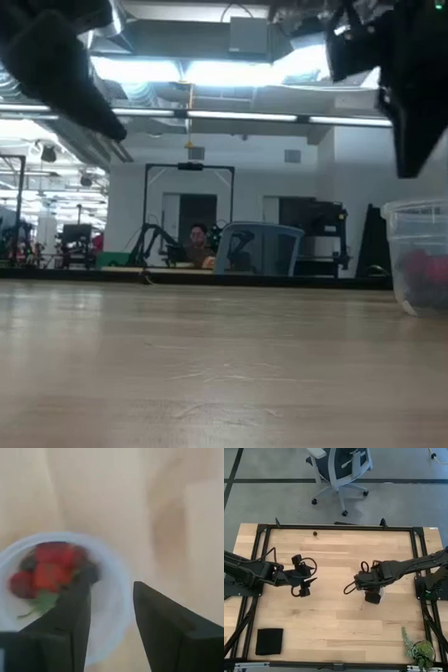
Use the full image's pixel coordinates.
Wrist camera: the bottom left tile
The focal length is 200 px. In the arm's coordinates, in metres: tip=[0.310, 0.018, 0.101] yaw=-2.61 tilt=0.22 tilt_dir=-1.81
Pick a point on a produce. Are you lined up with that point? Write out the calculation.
Produce: at (49, 569)
Where the gripper would land: (89, 555)
Error right in the picture ≈ -0.040 m
Error up in the picture ≈ -0.008 m
Picture right, in the arm's axes = (cos(yaw), sin(yaw)) = (cos(-2.61), sin(-2.61)) = (-0.862, -0.507)
Picture up, in the arm's axes = (-sin(yaw), cos(yaw)) = (0.507, -0.862)
Move = error right * picture right + error up * picture up = -0.040 * (-0.862, -0.507) + (-0.008) * (0.507, -0.862) = (0.030, 0.027) m
New position = tip + move = (0.310, 0.018) + (0.030, 0.027) = (0.340, 0.045) m
Length of the move = sqrt(0.030^2 + 0.027^2) = 0.040 m
Lined up (within 0.02 m)? 0.040 >= 0.02, so no
